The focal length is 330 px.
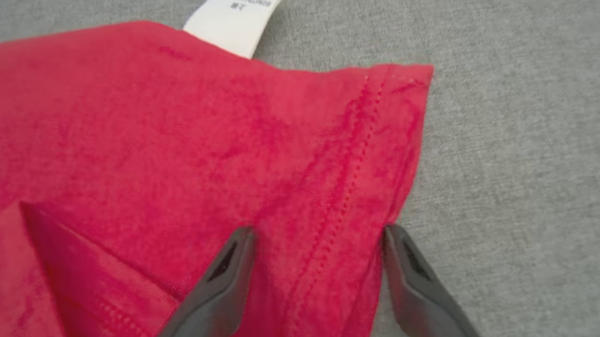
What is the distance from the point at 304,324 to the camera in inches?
3.30

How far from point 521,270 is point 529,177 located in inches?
1.07

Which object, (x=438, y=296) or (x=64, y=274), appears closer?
(x=438, y=296)

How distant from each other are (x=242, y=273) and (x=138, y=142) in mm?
55

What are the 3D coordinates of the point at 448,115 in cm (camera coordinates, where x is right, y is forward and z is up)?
(4.7, 10.3, 1.7)

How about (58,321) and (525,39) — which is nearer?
(58,321)

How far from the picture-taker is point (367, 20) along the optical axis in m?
0.122

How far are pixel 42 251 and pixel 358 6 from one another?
0.131 m

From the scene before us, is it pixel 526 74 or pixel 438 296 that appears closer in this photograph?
pixel 438 296

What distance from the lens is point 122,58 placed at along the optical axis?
0.117 metres

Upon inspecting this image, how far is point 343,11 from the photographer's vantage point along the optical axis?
0.125 m

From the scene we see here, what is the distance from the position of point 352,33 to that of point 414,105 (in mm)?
38

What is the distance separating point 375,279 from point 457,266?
0.022m

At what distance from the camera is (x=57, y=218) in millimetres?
100

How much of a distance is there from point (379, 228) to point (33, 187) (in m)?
0.105

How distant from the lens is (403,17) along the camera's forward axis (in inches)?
4.76

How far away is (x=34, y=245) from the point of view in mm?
96

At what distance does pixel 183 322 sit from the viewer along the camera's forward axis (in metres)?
0.070

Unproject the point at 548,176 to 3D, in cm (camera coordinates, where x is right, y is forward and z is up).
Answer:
(7.2, 9.4, -0.2)

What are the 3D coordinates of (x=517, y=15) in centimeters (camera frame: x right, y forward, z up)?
(7.8, 11.7, 5.5)

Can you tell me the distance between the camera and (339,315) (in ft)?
0.274
